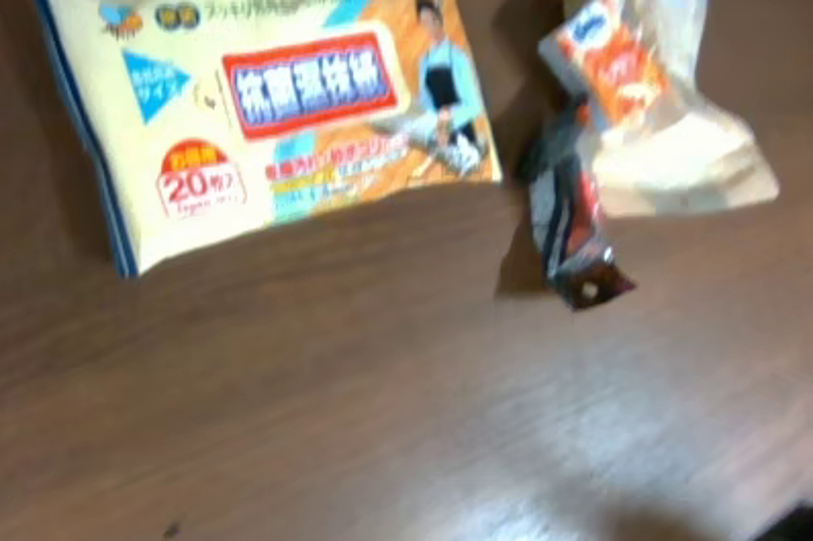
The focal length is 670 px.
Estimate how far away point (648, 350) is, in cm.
48.3
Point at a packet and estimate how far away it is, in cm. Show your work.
Location: (274, 94)
Opposite edges: (78, 128), (462, 29)
Span in the image = √((462 - 78)² + (128 - 29)²) = 397 px
Physical span ≈ 20.7 cm
Distance from the camera = focal length · physical span / span in the image = 670 · 20.7 / 397 = 34.9 cm
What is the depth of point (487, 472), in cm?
41.5
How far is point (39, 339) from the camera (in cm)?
30.4
